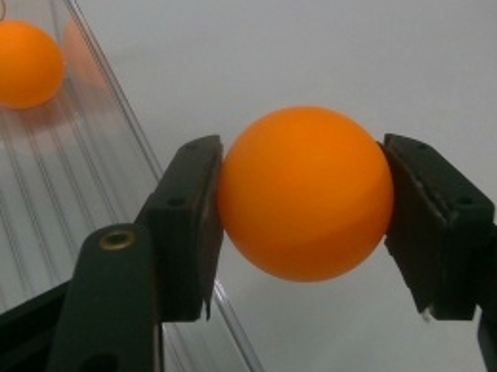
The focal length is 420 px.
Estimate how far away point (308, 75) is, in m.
0.270
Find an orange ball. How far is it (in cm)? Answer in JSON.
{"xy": [12, 62], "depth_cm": 17.8}
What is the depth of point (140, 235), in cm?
7.0
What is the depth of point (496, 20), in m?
0.368
